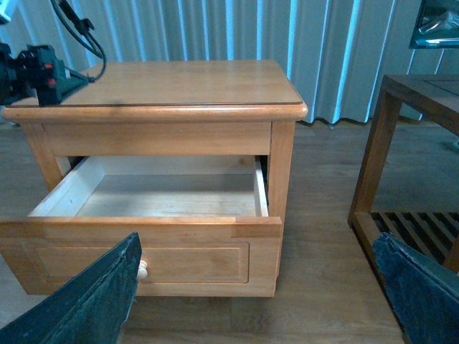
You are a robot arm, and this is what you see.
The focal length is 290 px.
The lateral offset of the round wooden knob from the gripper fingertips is 5 inches left.
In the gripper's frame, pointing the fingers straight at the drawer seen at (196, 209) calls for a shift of 3 inches left and 10 inches down.
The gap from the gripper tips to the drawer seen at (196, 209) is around 17 inches.
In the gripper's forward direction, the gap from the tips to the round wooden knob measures 7 inches.
